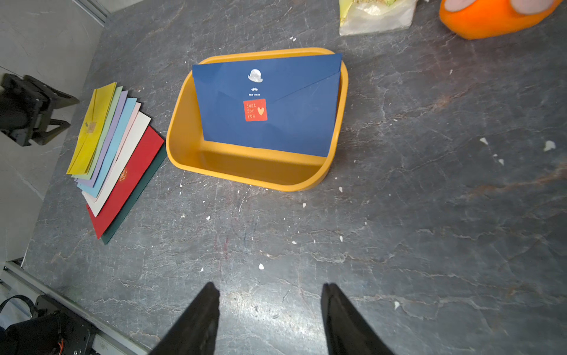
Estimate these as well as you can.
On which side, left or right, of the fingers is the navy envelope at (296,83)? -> right
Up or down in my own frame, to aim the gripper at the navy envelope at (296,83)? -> up
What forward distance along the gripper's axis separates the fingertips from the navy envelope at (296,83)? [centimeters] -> 18.6 cm
